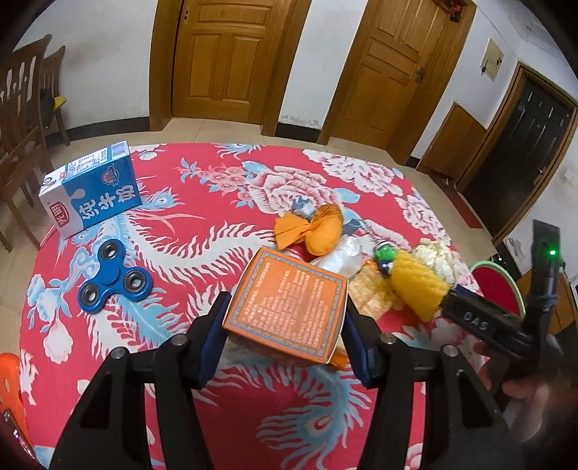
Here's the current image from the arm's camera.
Query: How wide is the orange box at (289,304) from the gripper's point of view (cm)? No need to be exact.
Result: 5 cm
Query: Next: the table at (224,188) or the orange wrapper at (314,228), which is closer to the camera?
a. the orange wrapper
b. the table
Result: a
Query: Depth check: which is nearer the camera, the orange box at (289,304) or the blue fidget spinner at (114,280)?
a. the blue fidget spinner
b. the orange box
Result: b
Query: what is distance between the orange wrapper at (314,228) and the orange box at (289,304)
a. 95 cm
b. 47 cm
c. 23 cm
d. 11 cm
Result: d
